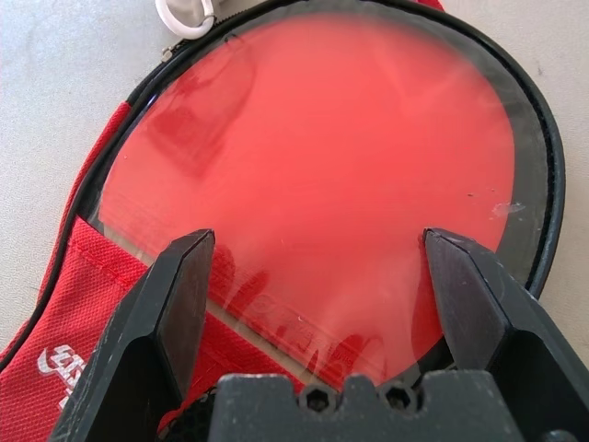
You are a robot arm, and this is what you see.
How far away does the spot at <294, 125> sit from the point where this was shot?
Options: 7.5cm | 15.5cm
15.5cm

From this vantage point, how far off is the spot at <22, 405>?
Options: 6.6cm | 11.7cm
11.7cm

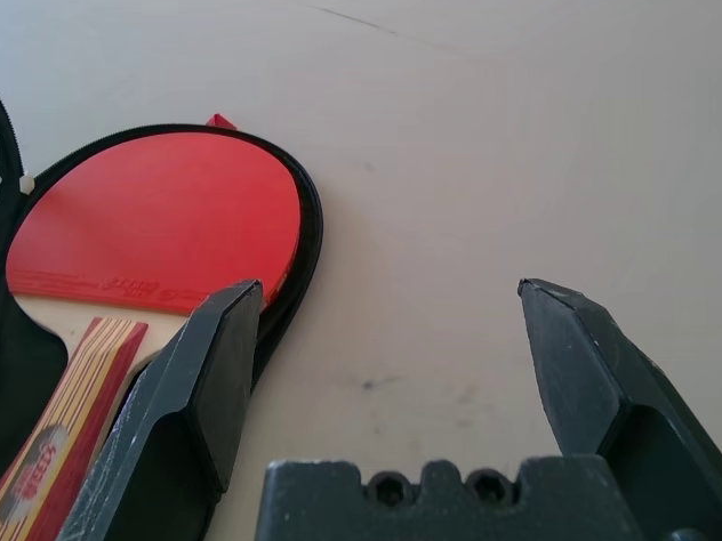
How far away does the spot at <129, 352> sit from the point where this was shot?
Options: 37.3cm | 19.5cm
19.5cm

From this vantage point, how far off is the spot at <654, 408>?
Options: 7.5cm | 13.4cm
7.5cm

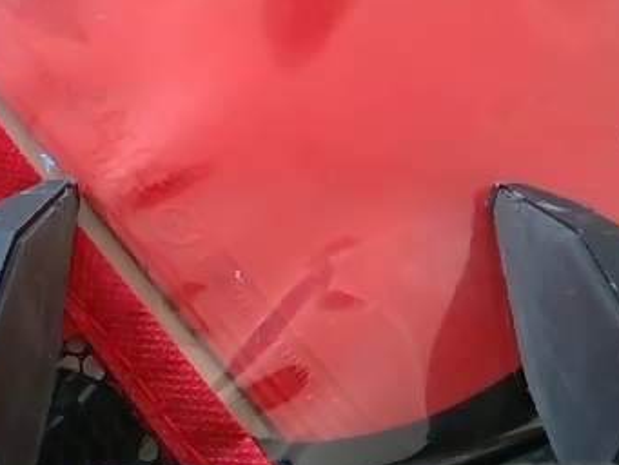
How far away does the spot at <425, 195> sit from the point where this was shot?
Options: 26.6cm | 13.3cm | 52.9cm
13.3cm

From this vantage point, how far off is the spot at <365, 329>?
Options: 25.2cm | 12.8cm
12.8cm

